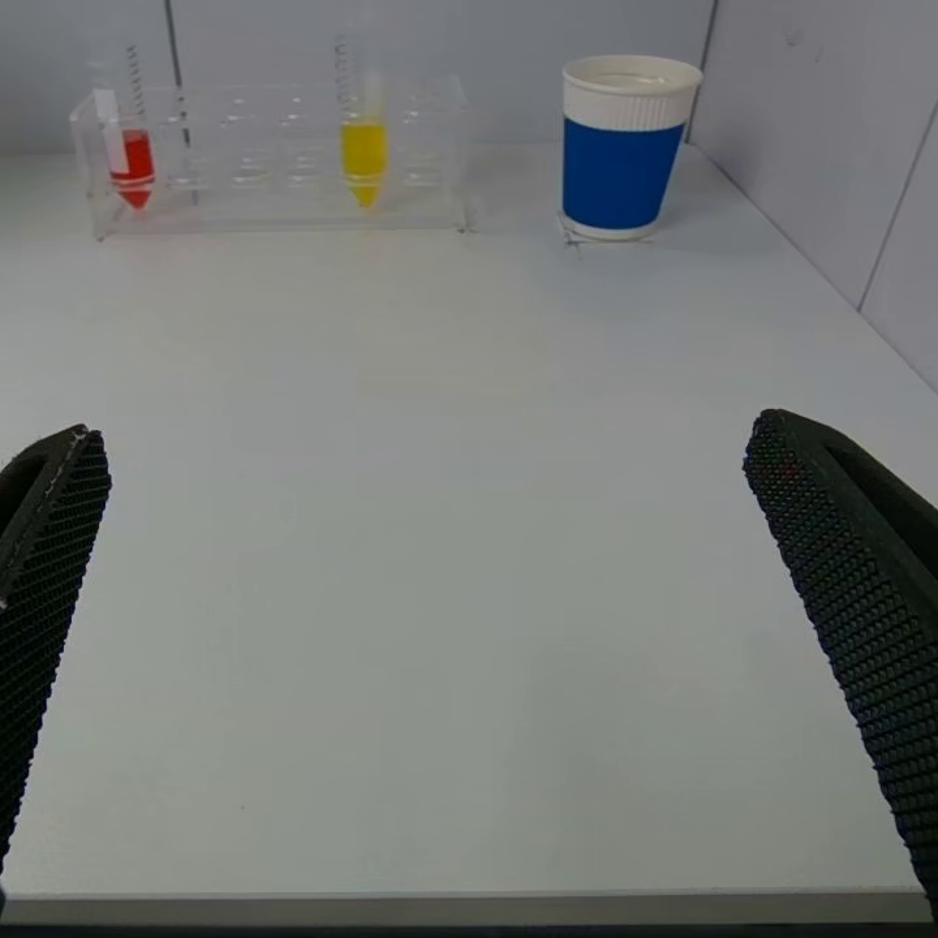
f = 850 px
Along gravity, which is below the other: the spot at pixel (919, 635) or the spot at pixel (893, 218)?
It's the spot at pixel (893, 218).
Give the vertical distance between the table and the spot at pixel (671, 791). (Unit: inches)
Its height is 0.0 inches.
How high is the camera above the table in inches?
It's 8.4 inches up.
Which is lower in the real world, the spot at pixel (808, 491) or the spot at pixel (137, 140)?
The spot at pixel (137, 140) is lower.
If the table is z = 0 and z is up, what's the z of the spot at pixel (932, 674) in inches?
Its height is 5.7 inches.
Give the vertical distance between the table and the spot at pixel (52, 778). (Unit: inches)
It's 0.0 inches up.
